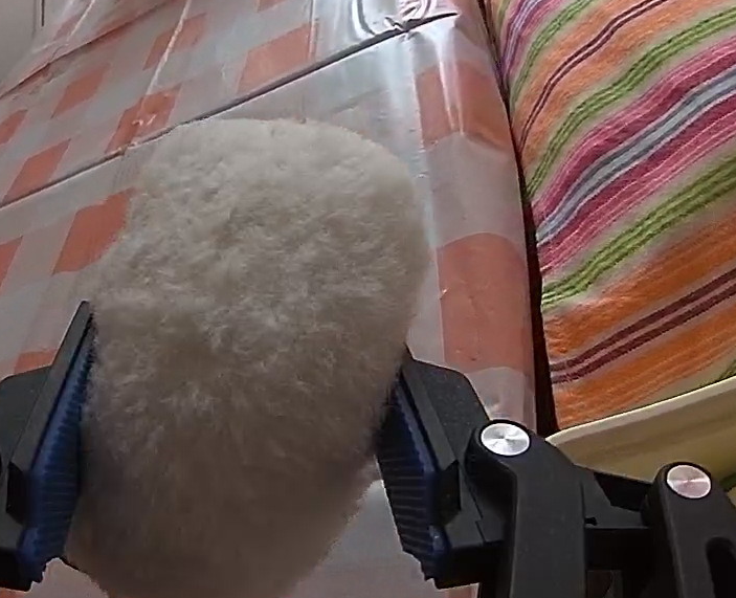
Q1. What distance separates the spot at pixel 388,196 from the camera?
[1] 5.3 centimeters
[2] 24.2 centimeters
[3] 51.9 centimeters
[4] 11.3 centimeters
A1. 4

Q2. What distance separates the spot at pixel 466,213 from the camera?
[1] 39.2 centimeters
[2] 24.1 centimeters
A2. 2

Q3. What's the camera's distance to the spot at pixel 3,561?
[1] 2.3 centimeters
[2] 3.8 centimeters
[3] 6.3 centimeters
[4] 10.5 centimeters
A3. 3

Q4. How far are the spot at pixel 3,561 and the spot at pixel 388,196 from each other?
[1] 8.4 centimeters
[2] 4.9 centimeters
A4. 1

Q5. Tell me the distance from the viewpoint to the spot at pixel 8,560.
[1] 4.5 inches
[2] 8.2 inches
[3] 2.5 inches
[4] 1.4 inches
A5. 3

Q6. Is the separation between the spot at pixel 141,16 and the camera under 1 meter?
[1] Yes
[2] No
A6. 1

